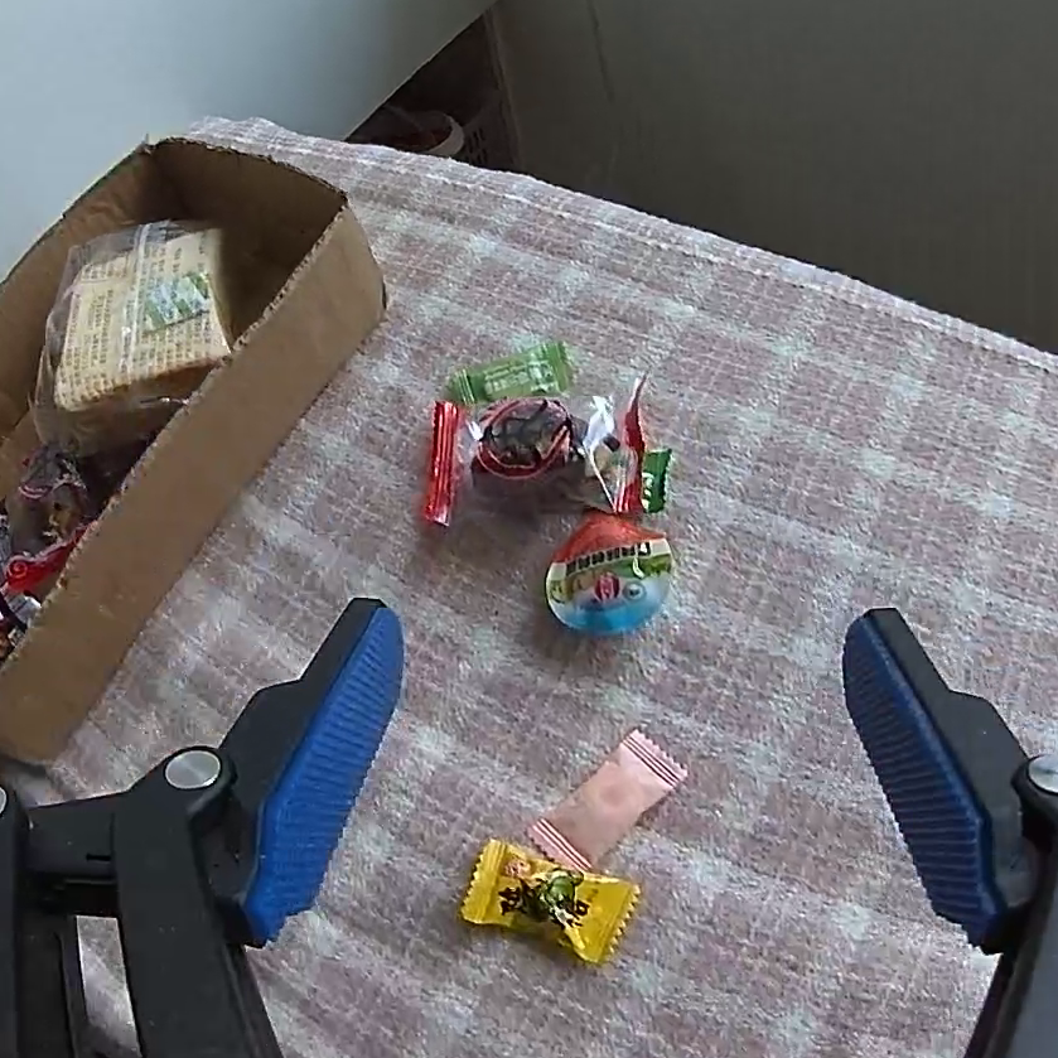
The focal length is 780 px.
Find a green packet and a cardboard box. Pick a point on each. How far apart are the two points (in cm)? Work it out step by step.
Green packet: pixel (544, 367), depth ≈ 30.5 cm
Cardboard box: pixel (305, 281), depth ≈ 26.7 cm
Gap across the image ≈ 9.1 cm
Depth gap = 30.5 - 26.7 = 3.8 cm
Straight-line distance = √(gap across the image² + depth gap²) = √(9.1² + 3.8²) = 9.9 cm
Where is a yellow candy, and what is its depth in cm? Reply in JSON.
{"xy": [522, 890], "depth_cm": 19.7}
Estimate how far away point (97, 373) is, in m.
0.25
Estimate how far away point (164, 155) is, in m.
0.34
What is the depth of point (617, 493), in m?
0.25
